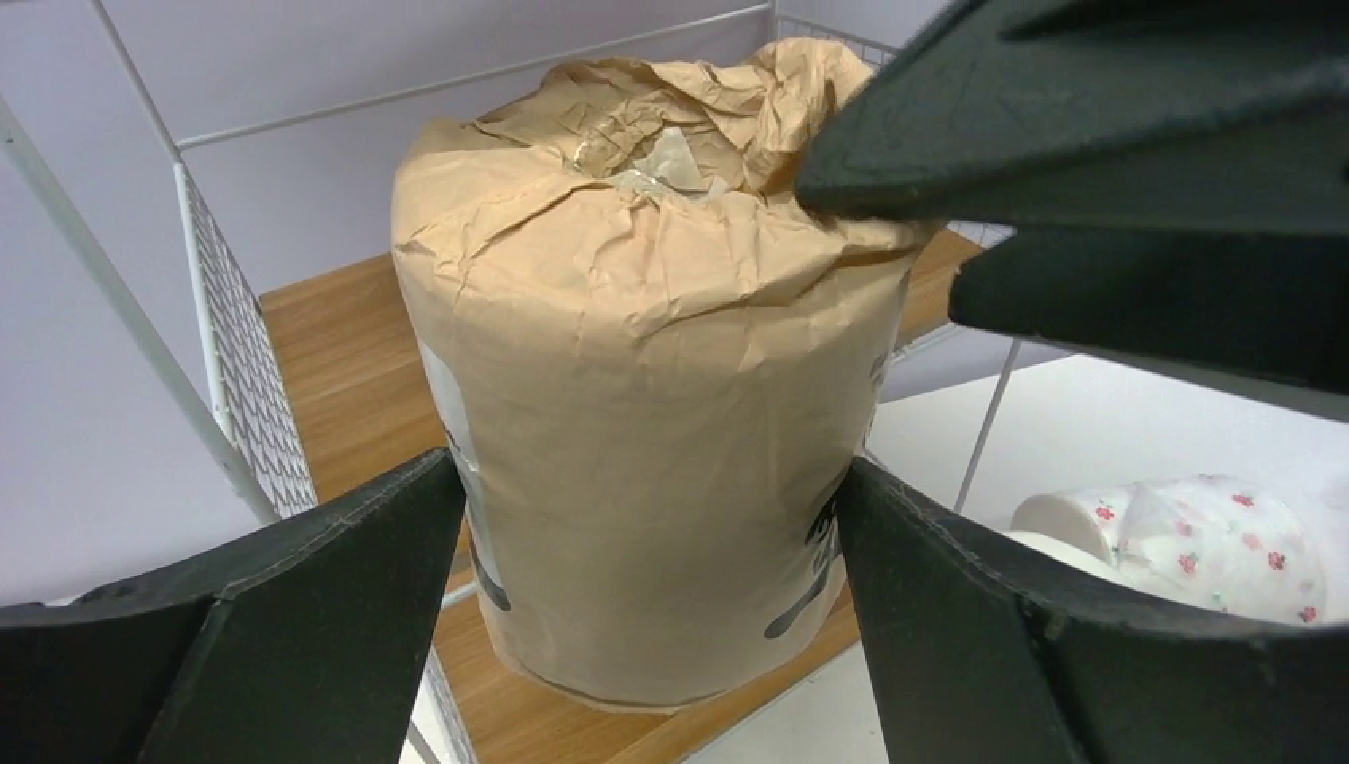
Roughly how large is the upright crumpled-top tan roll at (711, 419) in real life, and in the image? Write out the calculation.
Physical span ≈ 13.1 cm
Endpoints: (621, 59), (774, 669)
Span in the image = sqrt((774 - 621)^2 + (669 - 59)^2) = 629 px
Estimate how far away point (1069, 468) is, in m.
0.537
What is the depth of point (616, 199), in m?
0.105
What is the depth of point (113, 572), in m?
0.487
